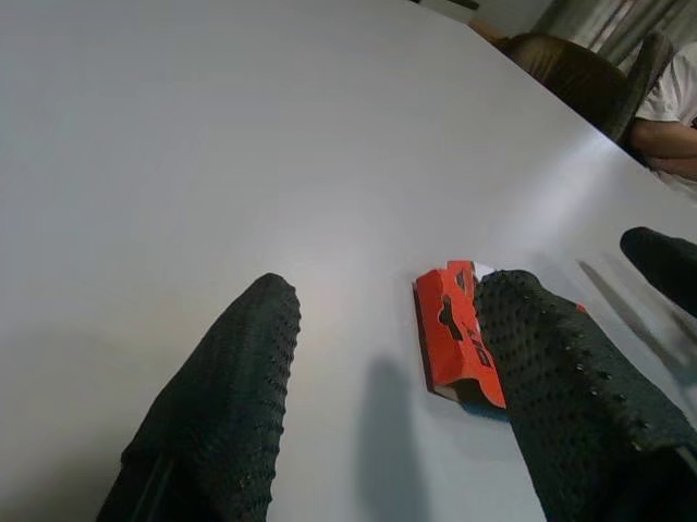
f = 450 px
Distance between the spot at pixel column 215, row 402 and the spot at pixel column 598, row 373 please
(in inches)
Answer: 2.2 inches
In this picture, how far from the camera is the spot at pixel column 518, row 356, in inches?
Answer: 3.3 inches
I'd like to know the distance between the spot at pixel column 166, row 296 and the spot at pixel column 427, row 472. (in inches)
Answer: 3.8 inches
Tell me which of the spot at pixel column 598, row 373 and the spot at pixel column 427, row 472 is more distant from the lens.
Answer: The spot at pixel column 427, row 472
